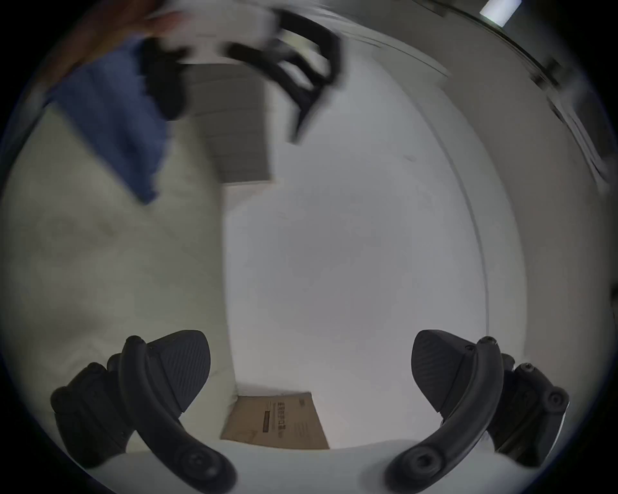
I'd like to know which is nearer the camera: the point at (148, 251) or the point at (396, 373). -> The point at (148, 251).
Using depth, how far is the point at (272, 246) from the point at (327, 253) in feet? -> 1.2 feet.
Please identify which of the point at (351, 170) and the point at (327, 253) is nearest the camera. -> The point at (327, 253).
Checking: how far is the point at (443, 259) from my camera right now in feet? -> 4.5 feet.
Estimate depth: the point at (363, 325). [feet] -> 3.8 feet.
Tell me the distance from the camera to the point at (272, 246). [feet] -> 4.0 feet.
